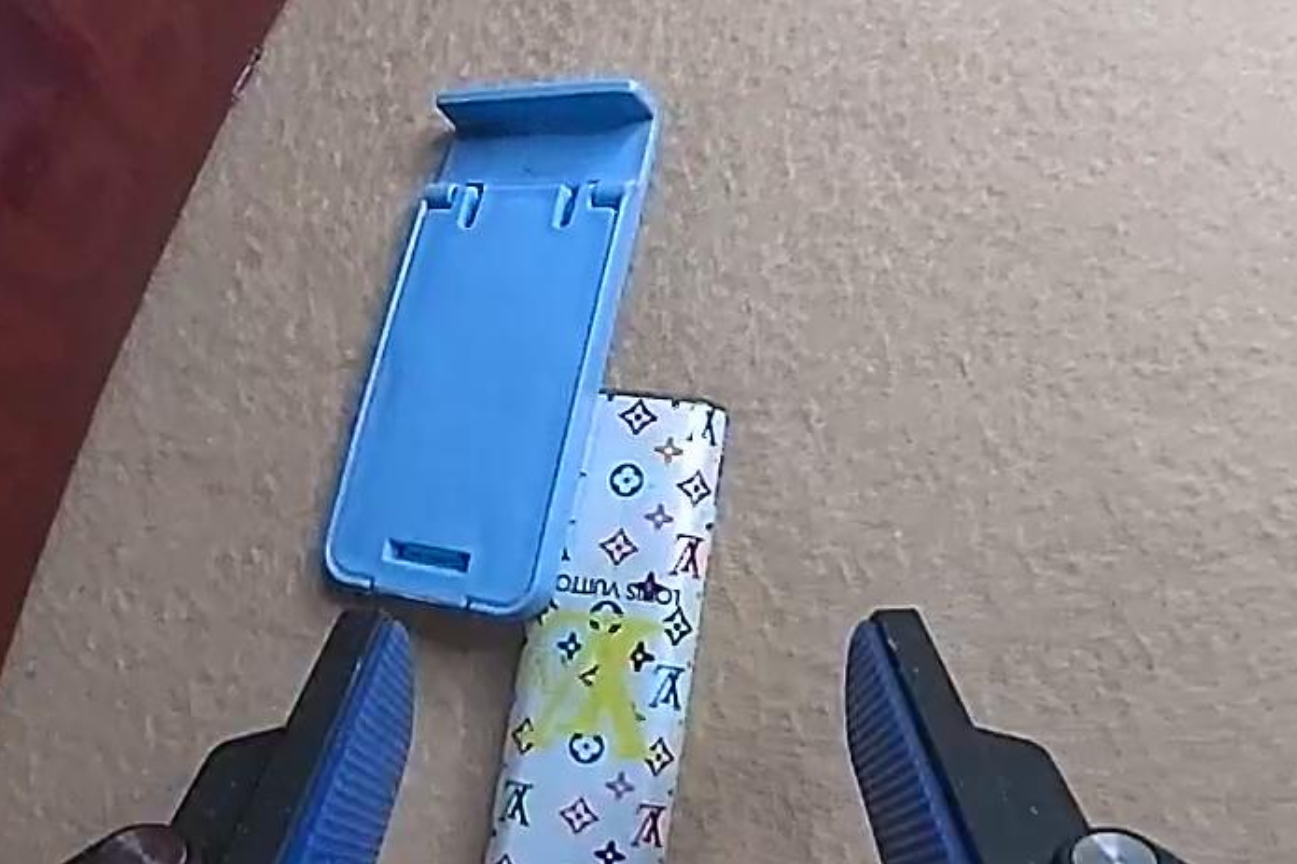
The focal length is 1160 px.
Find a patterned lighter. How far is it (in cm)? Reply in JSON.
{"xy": [603, 682], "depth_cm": 14.3}
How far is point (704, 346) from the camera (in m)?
0.167
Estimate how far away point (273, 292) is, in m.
0.179
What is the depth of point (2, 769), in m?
0.157
